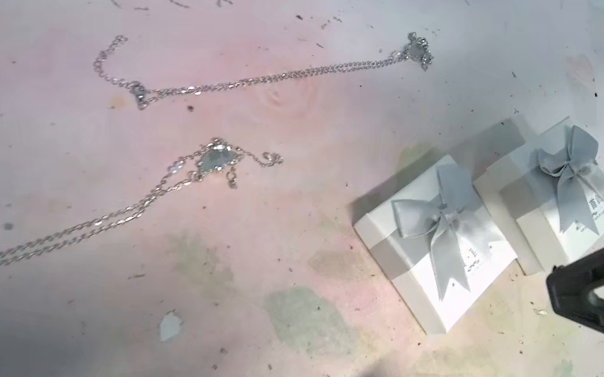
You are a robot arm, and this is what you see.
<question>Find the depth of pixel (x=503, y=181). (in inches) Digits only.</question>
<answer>9.3</answer>
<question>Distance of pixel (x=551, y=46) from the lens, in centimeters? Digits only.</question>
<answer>34.7</answer>
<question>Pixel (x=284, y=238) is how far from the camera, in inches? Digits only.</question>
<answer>8.1</answer>
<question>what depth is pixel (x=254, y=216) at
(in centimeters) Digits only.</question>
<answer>20.6</answer>
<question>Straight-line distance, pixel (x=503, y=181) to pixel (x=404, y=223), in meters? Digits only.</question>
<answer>0.083</answer>
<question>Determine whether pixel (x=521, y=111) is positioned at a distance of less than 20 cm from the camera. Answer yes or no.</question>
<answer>No</answer>
